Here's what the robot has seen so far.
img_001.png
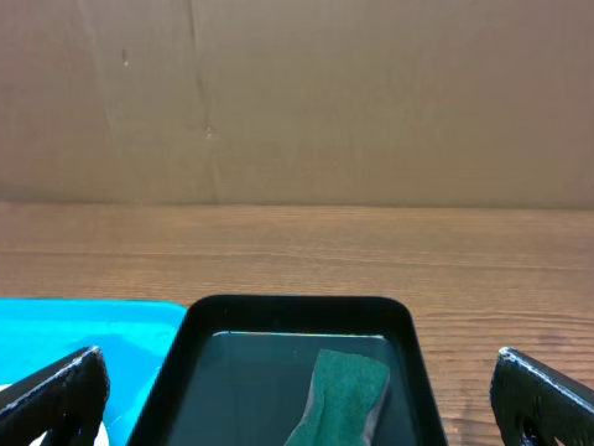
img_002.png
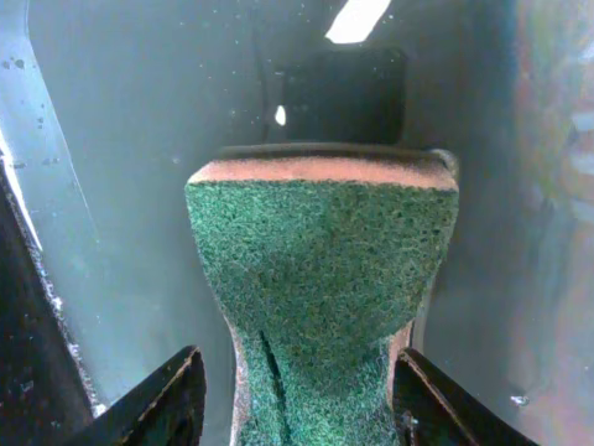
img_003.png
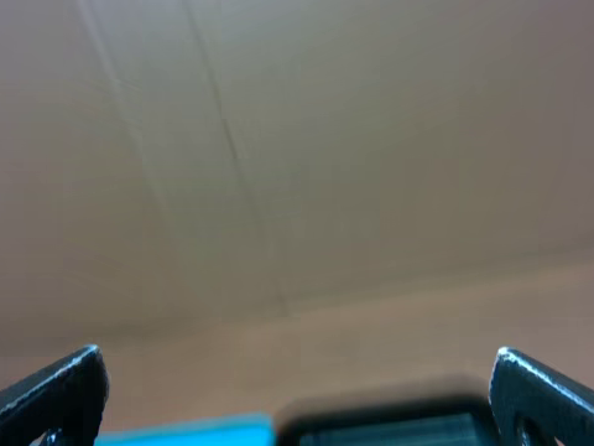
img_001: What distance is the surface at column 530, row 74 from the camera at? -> 524 mm
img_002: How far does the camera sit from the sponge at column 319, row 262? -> 79 mm
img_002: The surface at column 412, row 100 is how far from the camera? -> 96 mm
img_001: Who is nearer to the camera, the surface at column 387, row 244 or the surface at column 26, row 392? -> The surface at column 26, row 392
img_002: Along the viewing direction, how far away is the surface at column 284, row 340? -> 87 mm
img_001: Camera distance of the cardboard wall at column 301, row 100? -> 561 mm
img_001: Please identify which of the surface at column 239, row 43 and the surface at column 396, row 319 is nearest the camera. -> The surface at column 396, row 319
